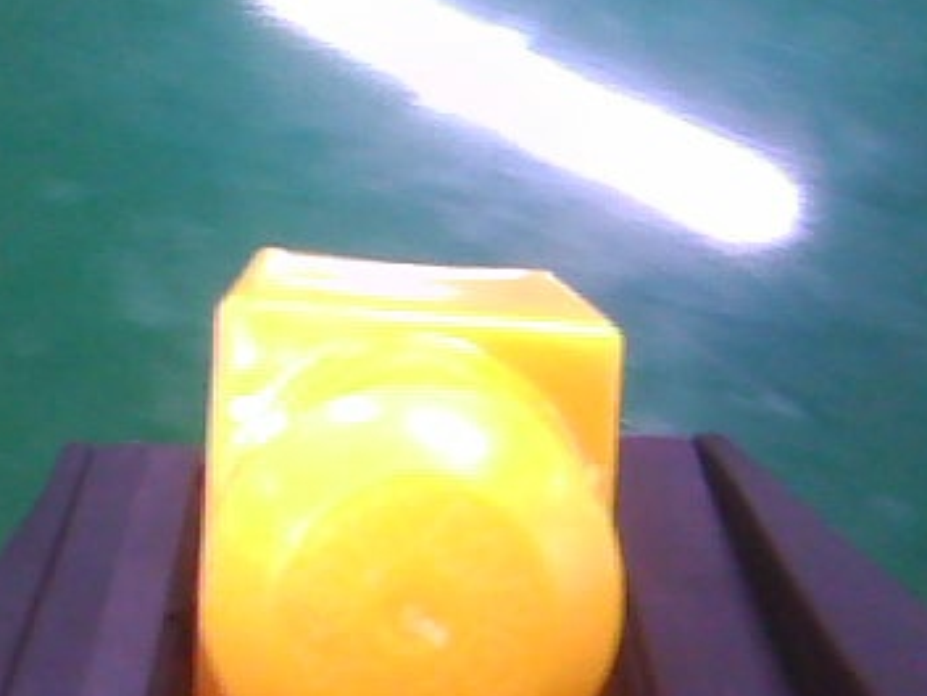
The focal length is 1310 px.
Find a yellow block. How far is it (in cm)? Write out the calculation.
Position in the image: (406, 578)
Edges: (201, 555), (622, 573)
Size in the image = √((622 − 201)² + (573 − 555)²) = 421 px
Physical size ≈ 3.0 cm
Distance = focal length × physical size ÷ size in the image = 1310 × 3.0 ÷ 421 = 9.3 cm
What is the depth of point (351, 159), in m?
0.38
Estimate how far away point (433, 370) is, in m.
0.10
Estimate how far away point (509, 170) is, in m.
0.39
